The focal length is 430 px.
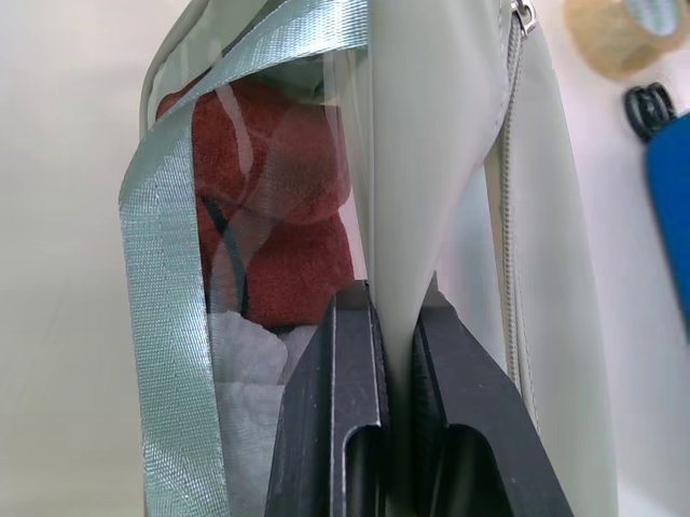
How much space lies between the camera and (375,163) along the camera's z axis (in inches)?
2.86

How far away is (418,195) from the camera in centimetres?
7.1

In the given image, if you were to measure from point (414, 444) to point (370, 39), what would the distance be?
2.77 inches

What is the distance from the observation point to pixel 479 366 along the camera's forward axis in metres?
0.063

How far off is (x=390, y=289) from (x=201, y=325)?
2.31 inches

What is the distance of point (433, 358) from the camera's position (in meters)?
0.064

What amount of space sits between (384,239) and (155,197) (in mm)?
75

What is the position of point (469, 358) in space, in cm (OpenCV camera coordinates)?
(2.0, 1.5, 6.4)

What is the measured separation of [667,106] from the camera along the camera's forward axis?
0.401 meters

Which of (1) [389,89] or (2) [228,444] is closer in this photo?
(1) [389,89]

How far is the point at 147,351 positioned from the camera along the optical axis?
10.5 cm

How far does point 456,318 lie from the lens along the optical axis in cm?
6.9

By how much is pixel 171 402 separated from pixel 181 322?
19 mm

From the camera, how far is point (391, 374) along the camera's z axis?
0.070 metres

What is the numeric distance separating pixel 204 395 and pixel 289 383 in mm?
45

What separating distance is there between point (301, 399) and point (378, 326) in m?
0.018

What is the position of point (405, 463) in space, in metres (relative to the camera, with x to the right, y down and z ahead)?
(0.011, 0.033, 0.068)

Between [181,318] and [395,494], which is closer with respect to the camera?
[395,494]

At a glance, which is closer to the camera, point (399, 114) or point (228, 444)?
point (399, 114)

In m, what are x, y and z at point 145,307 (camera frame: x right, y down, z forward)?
(-0.050, 0.013, 0.109)

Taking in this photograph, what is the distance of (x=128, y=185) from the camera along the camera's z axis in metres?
0.120
